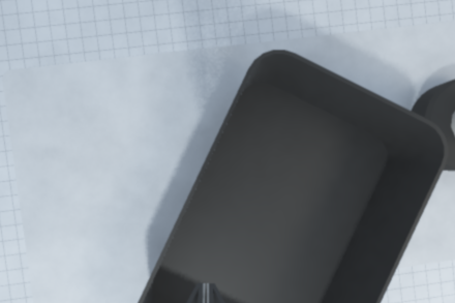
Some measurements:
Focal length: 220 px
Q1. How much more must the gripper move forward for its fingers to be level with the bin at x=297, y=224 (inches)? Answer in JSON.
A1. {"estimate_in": 3.8}

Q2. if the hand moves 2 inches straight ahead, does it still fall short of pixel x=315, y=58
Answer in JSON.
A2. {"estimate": true}

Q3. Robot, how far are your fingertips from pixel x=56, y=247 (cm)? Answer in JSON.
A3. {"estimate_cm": 17.6}

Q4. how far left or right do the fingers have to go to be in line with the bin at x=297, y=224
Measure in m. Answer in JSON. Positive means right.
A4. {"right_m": 0.090}

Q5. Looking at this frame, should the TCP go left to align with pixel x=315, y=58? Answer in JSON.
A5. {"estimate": false}

